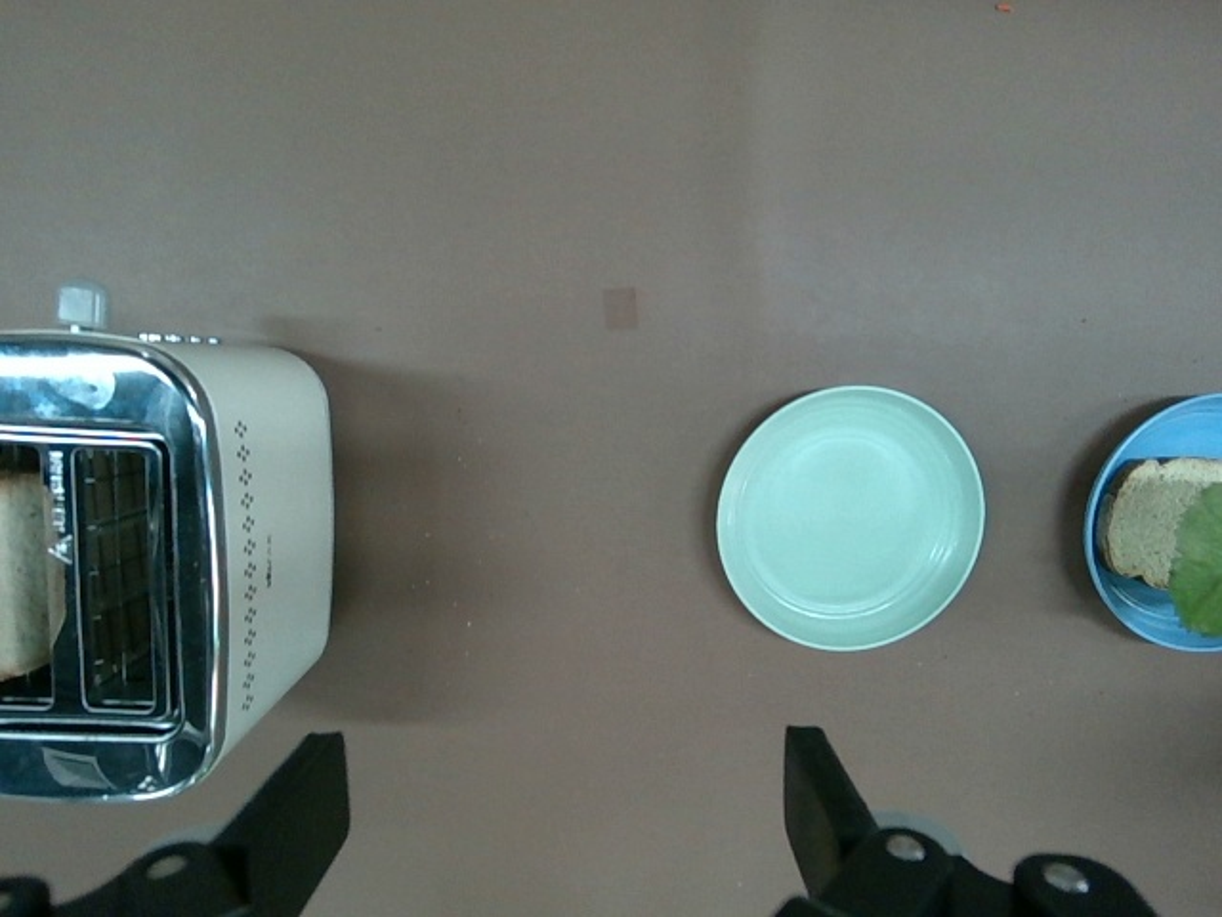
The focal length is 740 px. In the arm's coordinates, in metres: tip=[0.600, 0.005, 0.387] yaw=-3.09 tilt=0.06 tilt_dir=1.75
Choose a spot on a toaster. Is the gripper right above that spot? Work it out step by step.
Toaster: at (258, 554)
Going straight down, the gripper lands at: (599, 470)
Gap right in the picture ≈ -0.192 m
Gap up in the picture ≈ -0.021 m
Picture right, in the arm's axes = (cos(yaw), sin(yaw)) = (cos(-3.09), sin(-3.09)) = (-0.999, -0.052)
Picture up, in the arm's axes = (-sin(yaw), cos(yaw)) = (0.052, -0.999)
Move = gap right × picture right + gap up × picture up = -0.192 × (-0.999, -0.052) + (-0.021) × (0.052, -0.999) = (0.191, 0.031) m
New position = tip + move = (0.600, 0.005) + (0.191, 0.031) = (0.791, 0.036) m
Distance to move = √(0.191² + 0.031²) = 0.193 m
Lined up (within 0.02 m)? 0.193 ≥ 0.02, so no
